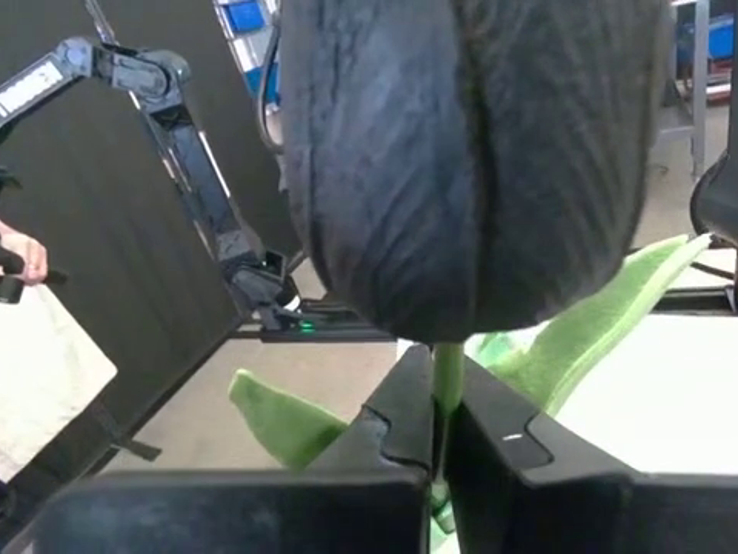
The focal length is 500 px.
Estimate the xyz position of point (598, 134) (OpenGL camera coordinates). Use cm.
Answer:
(3.0, 1.8, -6.3)

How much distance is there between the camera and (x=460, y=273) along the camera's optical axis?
0.222 ft

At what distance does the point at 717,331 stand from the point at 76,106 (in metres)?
2.190

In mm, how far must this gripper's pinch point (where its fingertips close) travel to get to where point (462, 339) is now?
36

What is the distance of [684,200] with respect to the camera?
7.955ft

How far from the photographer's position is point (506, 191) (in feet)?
0.209

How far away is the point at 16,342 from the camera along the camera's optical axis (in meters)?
1.718

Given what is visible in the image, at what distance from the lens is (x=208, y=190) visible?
2.187ft

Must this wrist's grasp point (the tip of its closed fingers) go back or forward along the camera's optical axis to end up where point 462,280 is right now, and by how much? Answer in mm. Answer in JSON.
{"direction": "back", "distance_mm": 40}

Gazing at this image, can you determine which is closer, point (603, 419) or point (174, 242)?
point (603, 419)

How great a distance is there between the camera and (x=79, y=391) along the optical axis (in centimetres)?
190.7

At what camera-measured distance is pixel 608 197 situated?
0.067 metres

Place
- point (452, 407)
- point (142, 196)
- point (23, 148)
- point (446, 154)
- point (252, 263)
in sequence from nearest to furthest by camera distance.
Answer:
point (446, 154) → point (452, 407) → point (252, 263) → point (23, 148) → point (142, 196)

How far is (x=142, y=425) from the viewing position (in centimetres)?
210.3

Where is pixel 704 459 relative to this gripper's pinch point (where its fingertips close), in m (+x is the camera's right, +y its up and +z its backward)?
(0.258, -0.129, -0.279)

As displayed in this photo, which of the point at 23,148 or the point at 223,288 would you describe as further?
the point at 223,288

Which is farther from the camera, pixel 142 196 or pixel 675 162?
pixel 675 162

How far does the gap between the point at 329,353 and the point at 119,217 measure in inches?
40.70

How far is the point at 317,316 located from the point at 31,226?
5.069ft

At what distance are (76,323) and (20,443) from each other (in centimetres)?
43.8

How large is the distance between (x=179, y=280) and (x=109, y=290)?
343 mm

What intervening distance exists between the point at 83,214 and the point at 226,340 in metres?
0.879

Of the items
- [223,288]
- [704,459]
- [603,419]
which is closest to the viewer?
[704,459]

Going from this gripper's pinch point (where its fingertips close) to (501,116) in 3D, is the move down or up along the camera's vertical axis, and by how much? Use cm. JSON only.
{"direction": "up", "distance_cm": 3.9}

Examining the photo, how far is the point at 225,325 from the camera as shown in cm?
257.4

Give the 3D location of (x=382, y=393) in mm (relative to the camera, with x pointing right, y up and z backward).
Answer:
(2, -19, -80)

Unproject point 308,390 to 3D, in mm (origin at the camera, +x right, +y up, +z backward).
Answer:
(-237, -444, -1964)
